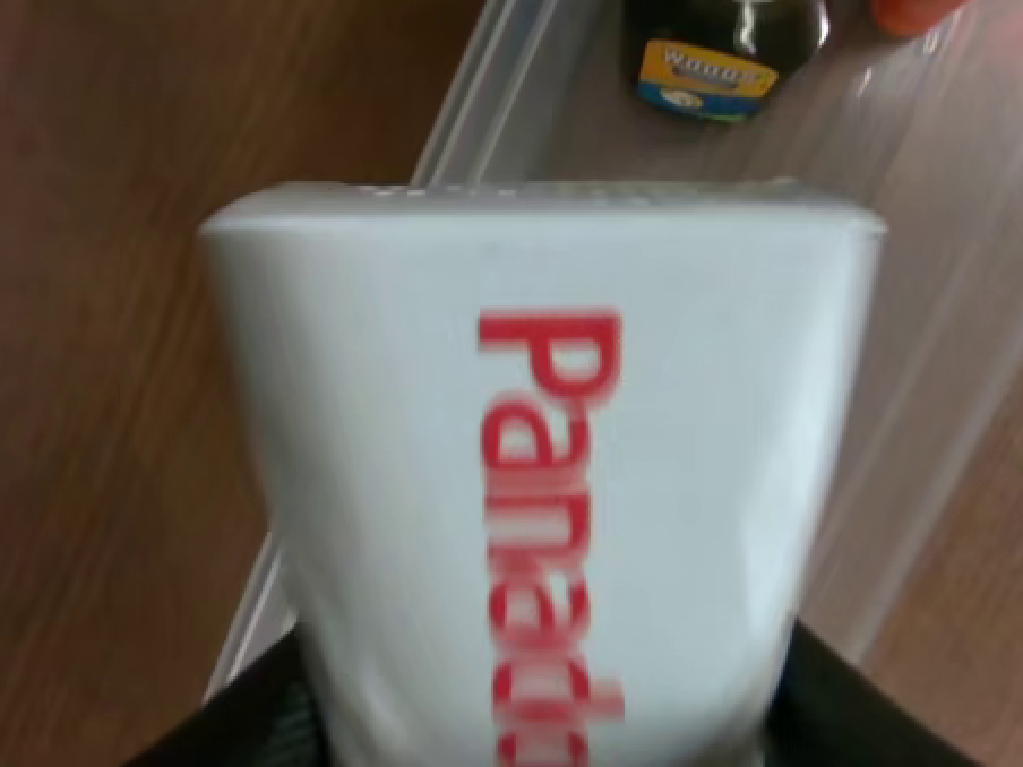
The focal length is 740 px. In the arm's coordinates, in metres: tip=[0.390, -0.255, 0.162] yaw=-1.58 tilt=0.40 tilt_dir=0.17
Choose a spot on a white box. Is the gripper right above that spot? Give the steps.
White box: at (548, 474)
Going straight down, the gripper lands at: (547, 621)
Error right in the image ≈ 0.003 m
Error up in the image ≈ 0.027 m
Image right, in the arm's axes = (cos(yaw), sin(yaw)) = (cos(-1.58), sin(-1.58)) = (-0.009, -1.000)
Image up, in the arm's axes = (-sin(yaw), cos(yaw)) = (1.000, -0.009)
Move = error right × image right + error up × image up = 0.003 × (-0.009, -1.000) + 0.027 × (1.000, -0.009) = (0.027, -0.003) m
Goal = tip + move = (0.390, -0.255) + (0.027, -0.003) = (0.417, -0.258) m
Length of the move = √(0.027² + (-0.003)²) = 0.027 m
Lined up (within 0.02 m)? 0.027 ≥ 0.02, so no
